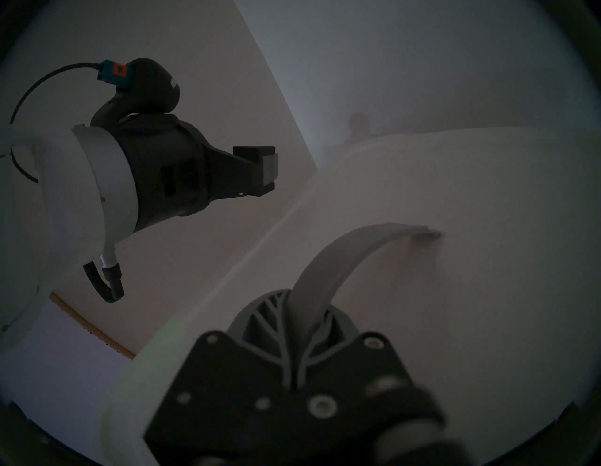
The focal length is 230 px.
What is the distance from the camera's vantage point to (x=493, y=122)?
0.950 ft

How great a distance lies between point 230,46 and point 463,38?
37.3 cm

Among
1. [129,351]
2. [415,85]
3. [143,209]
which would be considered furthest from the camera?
[415,85]

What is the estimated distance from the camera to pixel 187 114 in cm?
33.3

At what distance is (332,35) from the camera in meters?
0.329

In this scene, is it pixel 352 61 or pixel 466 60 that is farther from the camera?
pixel 352 61

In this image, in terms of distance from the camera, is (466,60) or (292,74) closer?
(466,60)

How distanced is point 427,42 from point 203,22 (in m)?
0.359

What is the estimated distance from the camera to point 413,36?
0.272m

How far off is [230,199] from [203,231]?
0.073 m

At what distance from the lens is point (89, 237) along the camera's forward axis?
0.098 meters

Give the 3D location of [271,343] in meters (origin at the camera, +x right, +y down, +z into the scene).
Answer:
(-0.010, 0.042, 0.083)

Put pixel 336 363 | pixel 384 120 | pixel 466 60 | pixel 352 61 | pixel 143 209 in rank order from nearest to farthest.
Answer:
pixel 336 363 < pixel 143 209 < pixel 466 60 < pixel 352 61 < pixel 384 120

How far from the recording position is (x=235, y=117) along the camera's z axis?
391 mm

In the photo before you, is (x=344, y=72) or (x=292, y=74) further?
(x=292, y=74)

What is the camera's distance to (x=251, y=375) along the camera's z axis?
61mm

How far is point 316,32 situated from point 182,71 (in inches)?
8.94

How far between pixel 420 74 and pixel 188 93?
1.174 ft

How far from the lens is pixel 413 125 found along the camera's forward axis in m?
0.369

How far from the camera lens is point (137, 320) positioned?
0.997ft

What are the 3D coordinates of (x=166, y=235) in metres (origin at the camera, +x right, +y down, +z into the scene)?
(-0.196, 0.008, 0.328)

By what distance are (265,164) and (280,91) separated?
0.354 metres

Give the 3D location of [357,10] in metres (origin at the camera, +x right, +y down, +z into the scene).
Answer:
(0.090, -0.326, 0.282)
